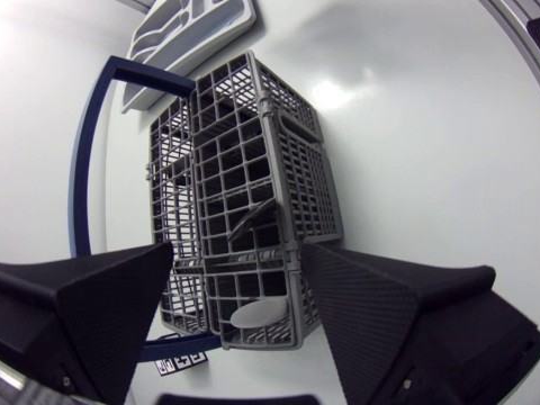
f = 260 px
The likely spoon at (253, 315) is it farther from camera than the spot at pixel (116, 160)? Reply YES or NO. NO
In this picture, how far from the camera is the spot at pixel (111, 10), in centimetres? Around 73.0 centimetres.
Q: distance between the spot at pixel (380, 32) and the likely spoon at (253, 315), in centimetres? The distance is about 30.4 centimetres.
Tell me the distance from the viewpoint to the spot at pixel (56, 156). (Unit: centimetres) It's roughly 50.7 centimetres from the lens.
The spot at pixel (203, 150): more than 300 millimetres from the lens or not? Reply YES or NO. NO
